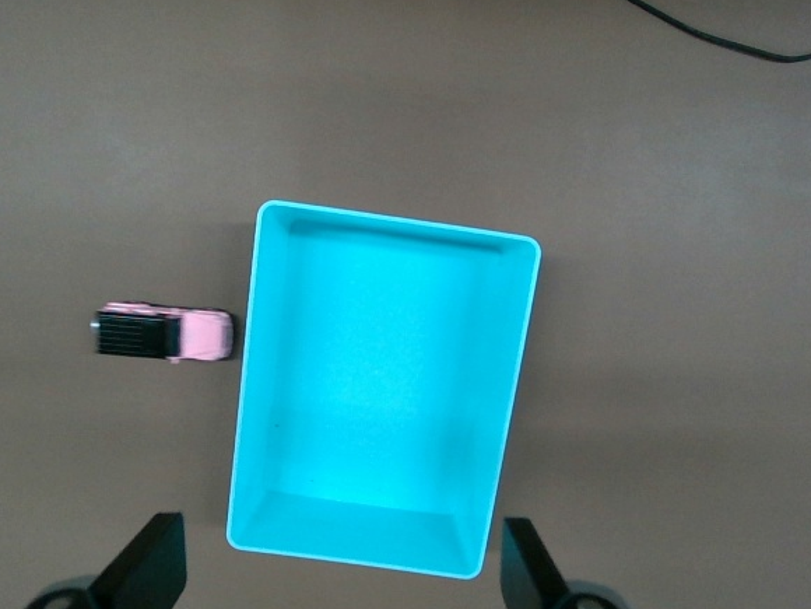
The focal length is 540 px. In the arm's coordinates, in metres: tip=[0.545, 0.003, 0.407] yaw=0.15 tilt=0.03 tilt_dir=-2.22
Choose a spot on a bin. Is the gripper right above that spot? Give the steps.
Bin: at (395, 226)
Spot straight below the gripper: (378, 336)
Gap right in the image ~ 0.018 m
Gap up in the image ~ 0.107 m
Image right, in the arm's axes = (cos(yaw), sin(yaw)) = (cos(0.15), sin(0.15)) = (0.989, 0.149)
Image up, in the arm's axes = (-sin(yaw), cos(yaw)) = (-0.149, 0.989)
Move = gap right * image right + gap up * image up = 0.018 * (0.989, 0.149) + 0.107 * (-0.149, 0.989) = (0.002, 0.109) m
New position = tip + move = (0.545, 0.003) + (0.002, 0.109) = (0.547, 0.112) m
Distance to move = sqrt(0.002**2 + 0.109**2) = 0.109 m
Lined up (within 0.02 m)? 0.109 >= 0.02, so no
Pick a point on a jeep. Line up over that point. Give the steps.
Jeep: at (162, 333)
Spot straight below the gripper: (378, 336)
Gap right in the image ~ -0.198 m
Gap up in the image ~ 0.013 m
Image right, in the arm's axes = (cos(yaw), sin(yaw)) = (cos(0.15), sin(0.15)) = (0.989, 0.149)
Image up, in the arm's axes = (-sin(yaw), cos(yaw)) = (-0.149, 0.989)
Move = gap right * image right + gap up * image up = -0.198 * (0.989, 0.149) + 0.013 * (-0.149, 0.989) = (-0.198, -0.017) m
New position = tip + move = (0.545, 0.003) + (-0.198, -0.017) = (0.347, -0.014) m
Distance to move = sqrt((-0.198)**2 + (-0.017)**2) = 0.199 m
Lined up to begin with (within 0.02 m)? 0.199 >= 0.02, so no
